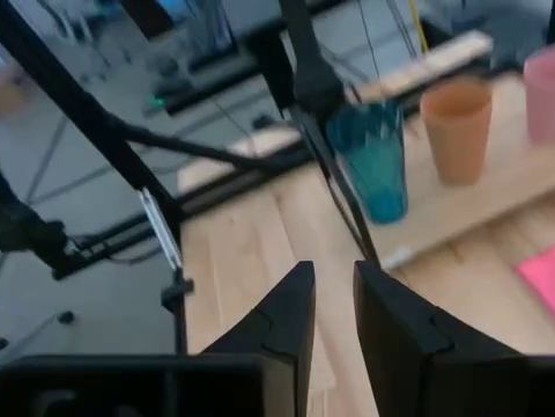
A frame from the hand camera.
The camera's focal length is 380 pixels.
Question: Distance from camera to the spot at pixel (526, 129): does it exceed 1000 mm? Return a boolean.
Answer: false

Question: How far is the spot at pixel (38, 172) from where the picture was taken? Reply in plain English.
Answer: The depth of the spot at pixel (38, 172) is 3000 mm.

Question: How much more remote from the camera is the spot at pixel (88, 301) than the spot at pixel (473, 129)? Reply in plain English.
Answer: Behind the spot at pixel (473, 129), at a greater camera distance, sits the spot at pixel (88, 301), by 1469 mm.

